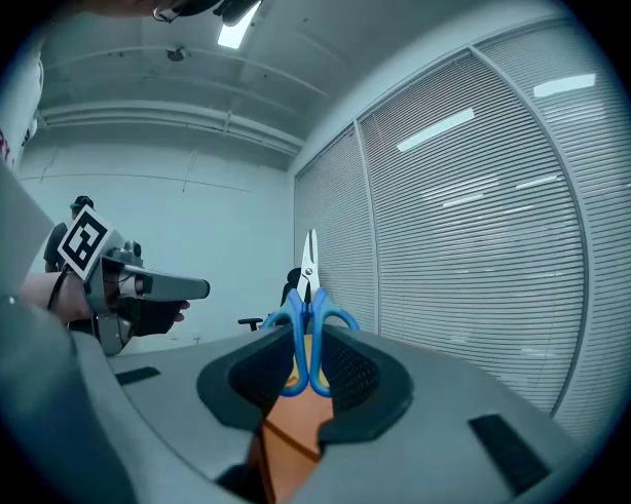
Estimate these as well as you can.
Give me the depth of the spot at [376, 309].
92.9 centimetres, roughly.
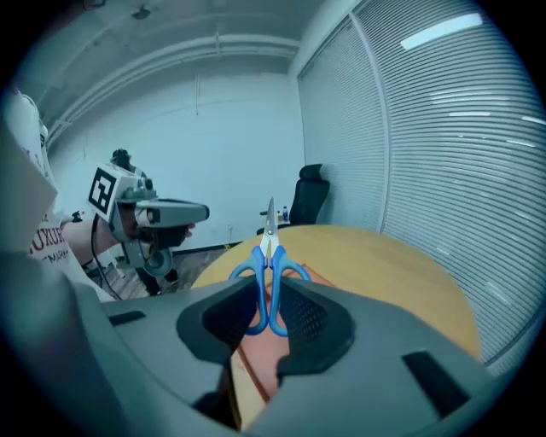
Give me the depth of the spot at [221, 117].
146.2 centimetres, roughly.
